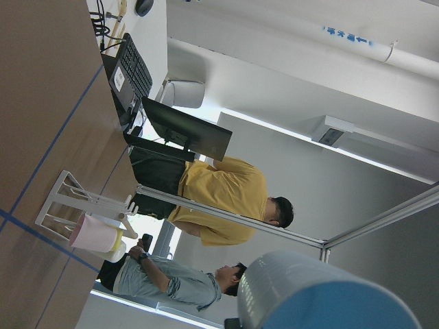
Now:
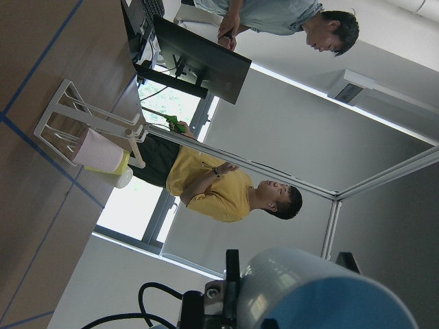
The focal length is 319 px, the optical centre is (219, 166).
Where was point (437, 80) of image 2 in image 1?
[412, 122]
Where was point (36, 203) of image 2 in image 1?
[36, 284]
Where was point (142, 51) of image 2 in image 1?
[132, 121]
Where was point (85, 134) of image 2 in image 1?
[82, 220]
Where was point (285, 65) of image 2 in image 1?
[269, 114]
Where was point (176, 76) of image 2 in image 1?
[165, 142]
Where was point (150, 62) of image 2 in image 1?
[140, 127]
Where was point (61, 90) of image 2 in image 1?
[60, 180]
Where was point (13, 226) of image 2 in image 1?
[14, 309]
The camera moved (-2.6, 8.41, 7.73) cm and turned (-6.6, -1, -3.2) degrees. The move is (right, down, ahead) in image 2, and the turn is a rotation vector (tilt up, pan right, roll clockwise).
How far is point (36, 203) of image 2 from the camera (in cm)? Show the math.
Match in image 1: (36, 284)
Lens distortion: small
Corrected for the turn = (36, 284) rotated by (6.6, 1, 3.2) degrees = (44, 233)
Shift in y = 233 - 203 = 30 px
Pixels from centre = 233 - 166 = 67 px
Depth = (focal length * move down - pixels from centre * move ahead) / shift = (319 * 8.41 - 67 * 7.73) / 30 = (2682.79 - 517.91) / 30 = 2164.88 / 30 = 72.2 cm
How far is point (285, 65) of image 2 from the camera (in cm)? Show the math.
Match in image 1: (269, 114)
Lens distortion: small
Corrected for the turn = (269, 114) rotated by (6.6, 1, 3.2) degrees = (280, 78)
Shift in y = 78 - 65 = 13 px
Pixels from centre = 78 - 166 = -88 px
Depth = (focal length * move down - pixels from centre * move ahead) / shift = (319 * 8.41 - (-88) * 7.73) / 13 = (2682.79 - (-680.24)) / 13 = 3363.03 / 13 = 258.7 cm
